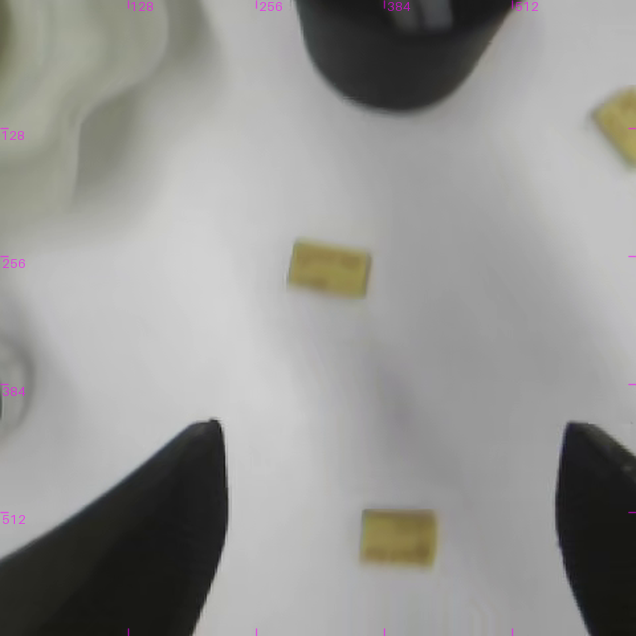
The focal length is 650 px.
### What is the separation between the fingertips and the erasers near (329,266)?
15.9 centimeters

